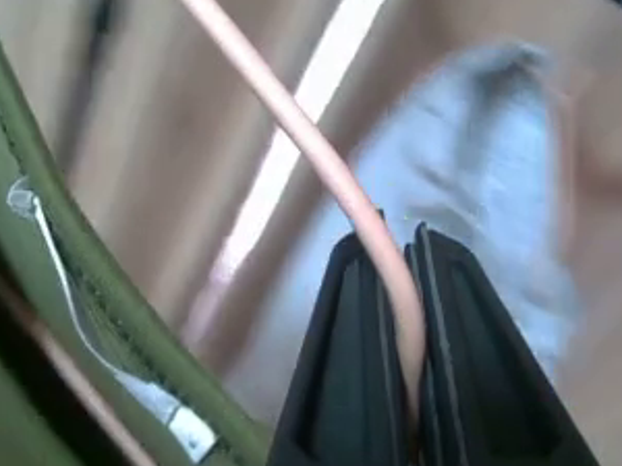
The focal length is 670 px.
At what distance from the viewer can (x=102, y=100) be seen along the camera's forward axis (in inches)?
38.28

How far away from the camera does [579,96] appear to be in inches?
22.39

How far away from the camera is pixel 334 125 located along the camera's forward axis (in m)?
0.746

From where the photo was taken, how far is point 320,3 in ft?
2.237

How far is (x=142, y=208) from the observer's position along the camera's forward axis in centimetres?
101.4

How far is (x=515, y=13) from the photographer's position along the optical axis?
0.572 metres

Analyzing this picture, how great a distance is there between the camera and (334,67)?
28.16 inches

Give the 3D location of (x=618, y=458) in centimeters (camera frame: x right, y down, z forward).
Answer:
(33.5, 24.5, 68.9)

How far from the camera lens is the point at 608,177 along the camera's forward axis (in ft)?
1.913

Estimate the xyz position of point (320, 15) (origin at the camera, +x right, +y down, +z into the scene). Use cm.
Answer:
(1.2, -21.7, 68.8)

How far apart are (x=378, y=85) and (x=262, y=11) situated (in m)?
0.148

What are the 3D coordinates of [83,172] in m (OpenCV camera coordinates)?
(-0.355, -0.093, 1.089)

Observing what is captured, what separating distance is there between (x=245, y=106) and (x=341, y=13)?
0.171 m

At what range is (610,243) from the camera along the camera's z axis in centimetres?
60.7
